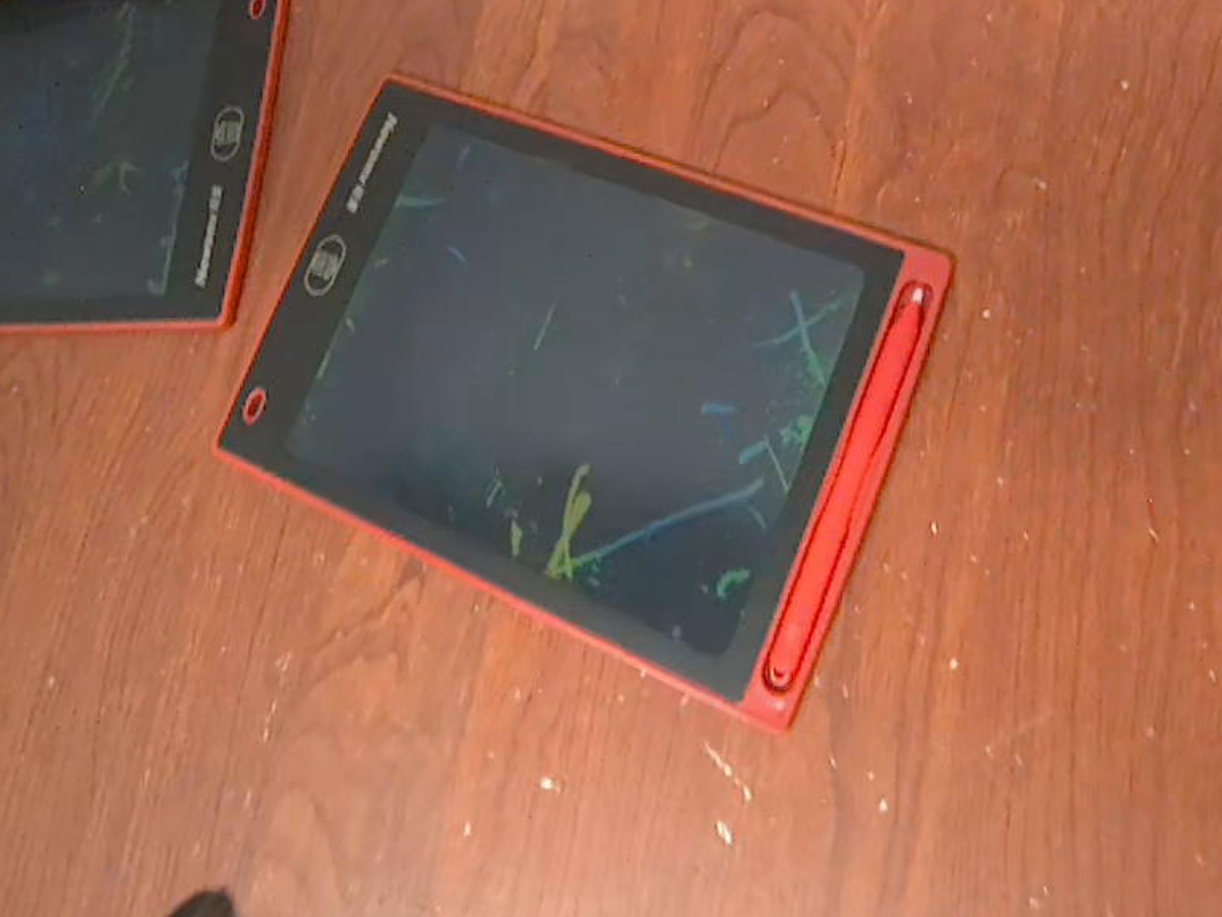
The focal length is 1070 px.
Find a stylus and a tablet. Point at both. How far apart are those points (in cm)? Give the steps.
Stylus: pixel (852, 482), depth ≈ 32.0 cm
Tablet: pixel (579, 383), depth ≈ 34.6 cm
Offset in the image plane ≈ 9.0 cm
Depth offset = 34.6 - 32.0 = 2.6 cm
Straight-line distance = √(offset in the image plane² + depth offset²) = √(9.0² + 2.6²) = 9.4 cm
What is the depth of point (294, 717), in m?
0.34
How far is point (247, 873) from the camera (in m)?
0.33
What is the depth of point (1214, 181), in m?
0.32
